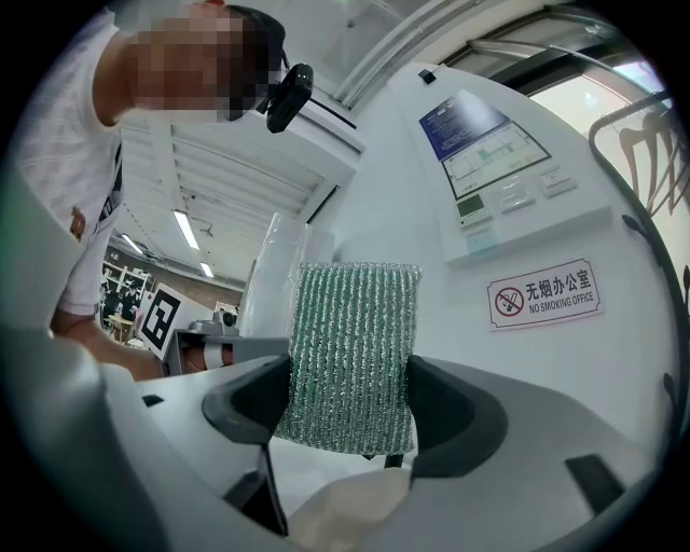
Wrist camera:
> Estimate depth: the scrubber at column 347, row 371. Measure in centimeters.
7.4
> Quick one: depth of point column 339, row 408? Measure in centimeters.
6.8
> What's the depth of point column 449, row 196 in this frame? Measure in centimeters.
42.4
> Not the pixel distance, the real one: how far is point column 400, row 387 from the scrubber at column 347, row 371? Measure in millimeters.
30
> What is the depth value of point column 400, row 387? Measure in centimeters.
7.3
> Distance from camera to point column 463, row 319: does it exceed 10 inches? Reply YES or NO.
YES
